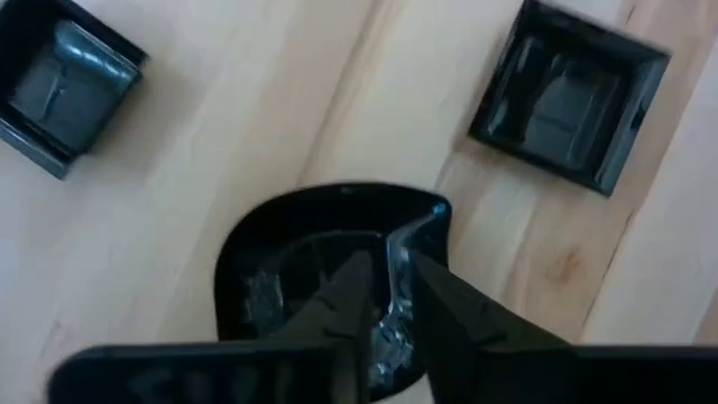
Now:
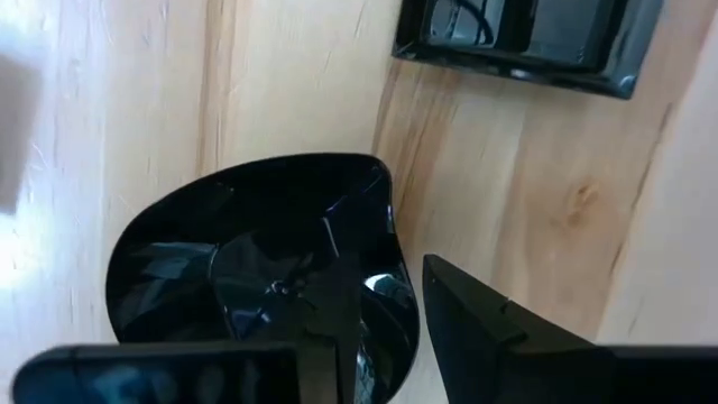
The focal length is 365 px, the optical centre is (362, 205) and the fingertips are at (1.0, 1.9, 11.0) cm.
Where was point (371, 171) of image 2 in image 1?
[433, 209]
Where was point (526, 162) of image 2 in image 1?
[534, 228]
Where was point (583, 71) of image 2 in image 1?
[583, 174]
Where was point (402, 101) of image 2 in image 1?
[458, 168]
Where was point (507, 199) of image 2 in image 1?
[517, 253]
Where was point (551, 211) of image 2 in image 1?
[547, 268]
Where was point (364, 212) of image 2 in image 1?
[423, 235]
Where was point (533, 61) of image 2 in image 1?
[551, 161]
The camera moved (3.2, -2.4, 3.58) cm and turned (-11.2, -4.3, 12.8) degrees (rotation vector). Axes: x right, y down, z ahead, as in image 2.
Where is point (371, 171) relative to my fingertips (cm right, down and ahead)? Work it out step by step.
Same point in image 1: (433, 209)
Lens distortion: small
Corrected for the turn = (433, 209) rotated by (11.2, 4.3, -12.8) degrees = (455, 117)
Shift in x = 455 - 371 = 84 px
Pixels from centre = 455 - 362 = 93 px
Depth = (focal length × move right - pixels from centre × move ahead) / shift = (365 × 3.2 - 93 × 3.58) / 84 = (1168 - 332.94) / 84 = 835.06 / 84 = 9.9 cm
Right of the camera = (x - centre x) × depth / focal length = (371 - 362) × 9.9 / 365 = 0.2 cm
Down from the camera = (y - centre y) × depth / focal length = (171 - 205) × 9.9 / 365 = -0.9 cm
Offset = (right, down, depth) - fingertips = (0.2, -0.9, 9.9) - (1.0, 1.9, 11.0) = (-0.8, -2.8, -1.1) cm
Would the fingertips close on that exact spot? no
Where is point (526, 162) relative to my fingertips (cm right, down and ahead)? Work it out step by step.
Same point in image 1: (534, 228)
Lens distortion: small
Corrected for the turn = (534, 228) rotated by (11.2, 4.3, -12.8) degrees = (565, 112)
Shift in y = 112 - 162 = -50 px
Pixels from centre = 112 - 205 = -93 px
Depth = (focal length × move down - pixels from centre × move ahead) / shift = (365 × (-2.4) - (-93) × 3.58) / (-50) = (-876 - (-332.94)) / (-50) = -543.06 / (-50) = 10.9 cm
Right of the camera = (x - centre x) × depth / focal length = (526 - 362) × 10.9 / 365 = 4.9 cm
Down from the camera = (y - centre y) × depth / focal length = (162 - 205) × 10.9 / 365 = -1.3 cm
Offset = (right, down, depth) - fingertips = (4.9, -1.3, 10.9) - (1.0, 1.9, 11.0) = (3.9, -3.2, -0.1) cm
Would the fingertips close on that exact spot? no
